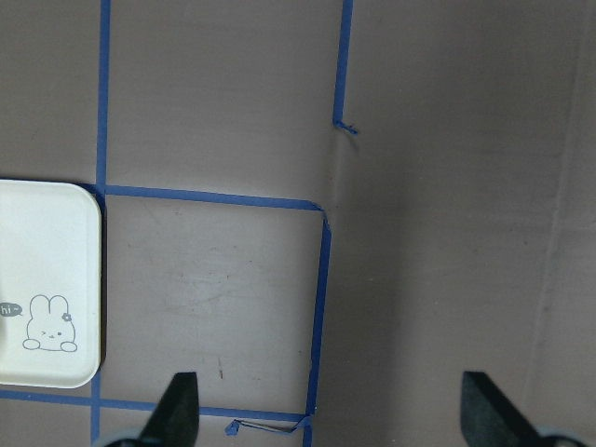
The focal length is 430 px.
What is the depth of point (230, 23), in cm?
43.1
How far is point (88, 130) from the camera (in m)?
0.44
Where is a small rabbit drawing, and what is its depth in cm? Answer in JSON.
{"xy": [50, 328], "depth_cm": 47.0}
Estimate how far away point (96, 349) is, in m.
0.47
